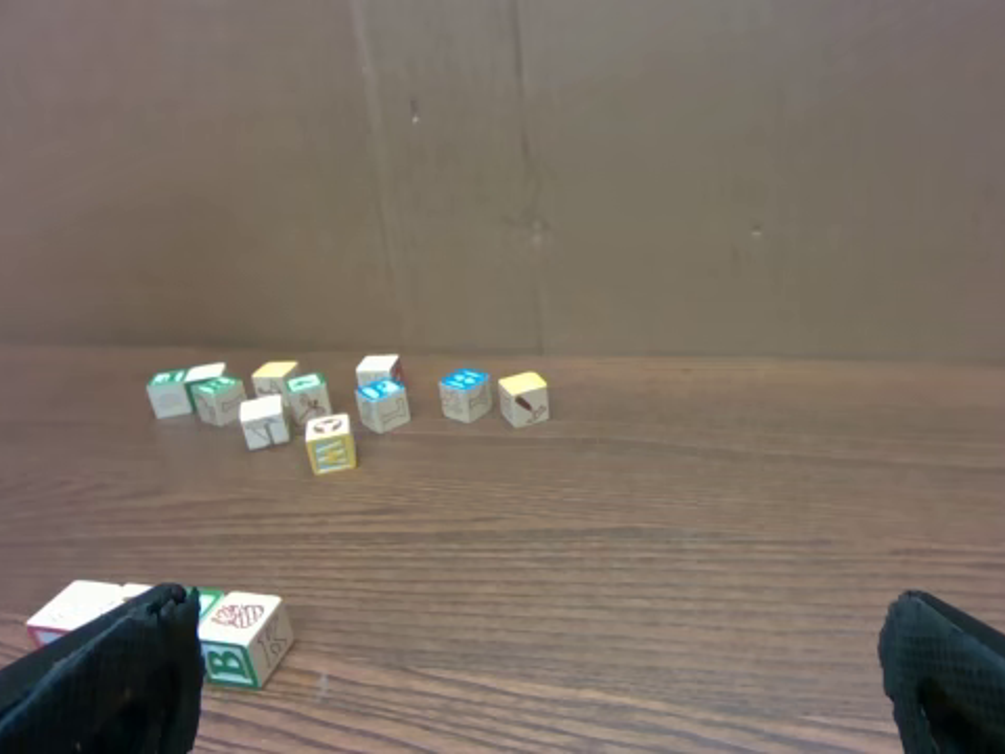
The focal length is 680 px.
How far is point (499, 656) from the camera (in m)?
0.326
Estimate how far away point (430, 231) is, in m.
0.641
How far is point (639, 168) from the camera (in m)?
0.572
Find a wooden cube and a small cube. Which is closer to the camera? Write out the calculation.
Wooden cube: at (327, 438), depth: about 47.7 cm
Small cube: at (243, 629), depth: about 31.4 cm
Comparison: 31.4 < 47.7
Answer: small cube
